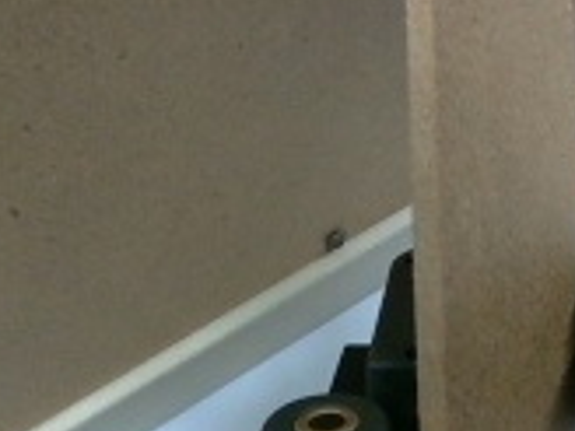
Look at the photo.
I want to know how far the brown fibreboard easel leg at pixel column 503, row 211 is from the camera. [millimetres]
76 mm
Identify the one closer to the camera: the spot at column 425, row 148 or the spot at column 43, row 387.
The spot at column 425, row 148
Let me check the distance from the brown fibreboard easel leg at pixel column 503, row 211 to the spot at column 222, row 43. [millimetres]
70 mm
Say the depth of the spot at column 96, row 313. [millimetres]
159 mm
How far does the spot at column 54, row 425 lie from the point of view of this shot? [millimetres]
173 mm
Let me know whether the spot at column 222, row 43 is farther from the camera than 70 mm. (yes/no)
Yes
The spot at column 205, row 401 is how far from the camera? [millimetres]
187 mm
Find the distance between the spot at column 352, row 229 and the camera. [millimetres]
184 mm
